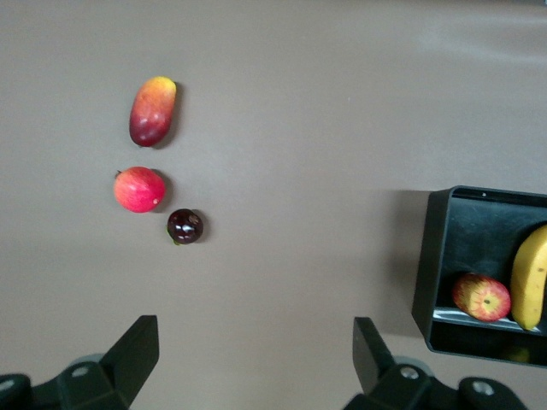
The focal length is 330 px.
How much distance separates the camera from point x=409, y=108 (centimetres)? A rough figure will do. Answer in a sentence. Point x=409, y=108 appears at a camera distance of 55 centimetres.
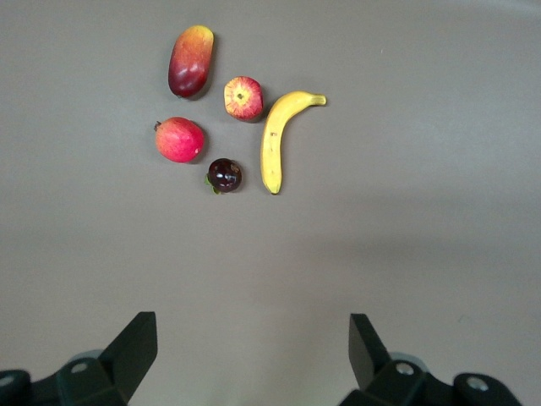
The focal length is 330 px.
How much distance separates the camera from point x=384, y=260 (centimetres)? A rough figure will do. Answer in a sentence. Point x=384, y=260 appears at a camera distance of 63 centimetres.
